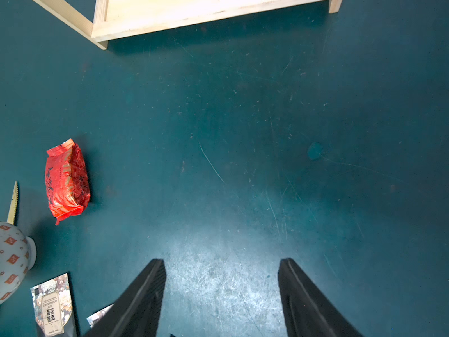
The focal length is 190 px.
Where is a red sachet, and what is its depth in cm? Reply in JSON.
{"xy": [66, 176], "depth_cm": 24.3}
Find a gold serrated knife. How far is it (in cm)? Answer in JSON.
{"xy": [15, 194], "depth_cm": 31.5}
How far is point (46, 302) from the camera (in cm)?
26.7
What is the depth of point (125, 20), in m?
0.245
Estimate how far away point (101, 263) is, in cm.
24.7
